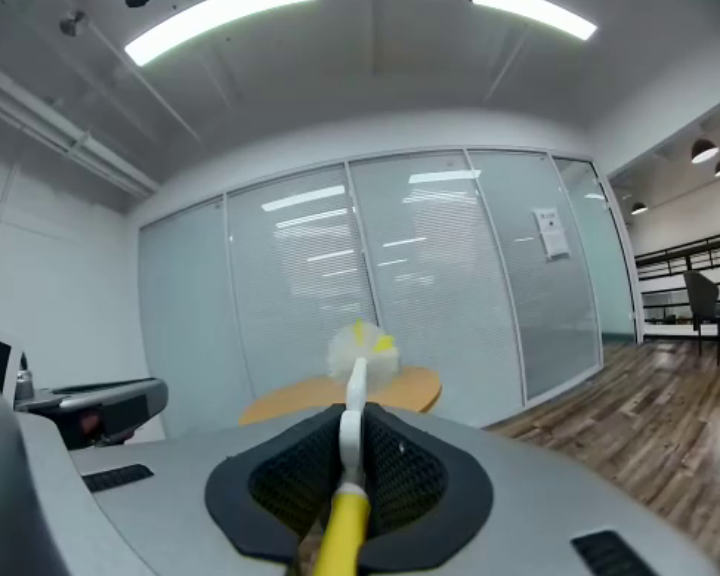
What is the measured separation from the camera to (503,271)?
1.55 m

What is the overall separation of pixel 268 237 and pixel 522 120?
276.9 cm

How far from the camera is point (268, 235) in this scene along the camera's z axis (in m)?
1.60

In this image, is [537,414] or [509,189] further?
[509,189]

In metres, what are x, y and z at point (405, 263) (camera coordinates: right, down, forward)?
(0.326, -0.174, 1.573)

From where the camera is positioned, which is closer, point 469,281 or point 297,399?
point 297,399

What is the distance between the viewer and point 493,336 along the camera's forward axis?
1.50 m

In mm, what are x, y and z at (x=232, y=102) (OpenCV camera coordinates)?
(-1291, -1932, 1739)

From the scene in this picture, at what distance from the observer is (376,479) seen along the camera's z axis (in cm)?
8.2

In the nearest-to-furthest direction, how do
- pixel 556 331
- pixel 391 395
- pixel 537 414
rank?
1. pixel 391 395
2. pixel 537 414
3. pixel 556 331

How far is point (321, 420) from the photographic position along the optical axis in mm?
91

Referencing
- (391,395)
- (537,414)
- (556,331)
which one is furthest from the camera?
(556,331)

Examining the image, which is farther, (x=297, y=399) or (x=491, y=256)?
(x=491, y=256)

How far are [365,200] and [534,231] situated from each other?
1.43 meters

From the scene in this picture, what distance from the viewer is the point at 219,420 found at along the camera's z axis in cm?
141.8

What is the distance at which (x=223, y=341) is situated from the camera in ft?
4.91

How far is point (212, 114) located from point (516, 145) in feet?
9.99

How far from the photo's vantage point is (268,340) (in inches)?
59.33

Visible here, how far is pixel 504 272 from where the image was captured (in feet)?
5.06

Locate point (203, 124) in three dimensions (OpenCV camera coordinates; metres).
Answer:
(-1.589, -1.697, 1.717)

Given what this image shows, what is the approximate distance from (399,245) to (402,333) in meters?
0.62

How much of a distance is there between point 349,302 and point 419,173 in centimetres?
115.5

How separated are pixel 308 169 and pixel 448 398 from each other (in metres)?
2.04
